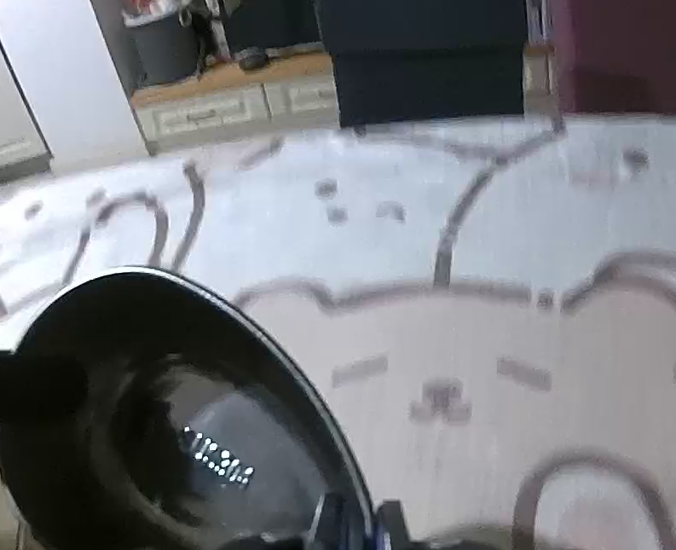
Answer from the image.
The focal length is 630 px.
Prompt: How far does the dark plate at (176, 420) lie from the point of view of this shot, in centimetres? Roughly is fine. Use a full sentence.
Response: The distance between the lens and the dark plate at (176, 420) is 17 cm.

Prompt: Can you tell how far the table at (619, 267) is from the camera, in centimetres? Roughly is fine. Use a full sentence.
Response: In this image, the depth of the table at (619, 267) is roughly 43 cm.

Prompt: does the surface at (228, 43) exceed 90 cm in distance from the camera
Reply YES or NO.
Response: YES

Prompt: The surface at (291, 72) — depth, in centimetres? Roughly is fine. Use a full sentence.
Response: In this image, the depth of the surface at (291, 72) is roughly 215 cm.

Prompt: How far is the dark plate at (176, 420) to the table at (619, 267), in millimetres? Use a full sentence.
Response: Measured point to point, the dark plate at (176, 420) and the table at (619, 267) are 359 mm apart.

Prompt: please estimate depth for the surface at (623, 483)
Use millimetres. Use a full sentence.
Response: From the viewpoint of this photo, the surface at (623, 483) is 304 mm away.

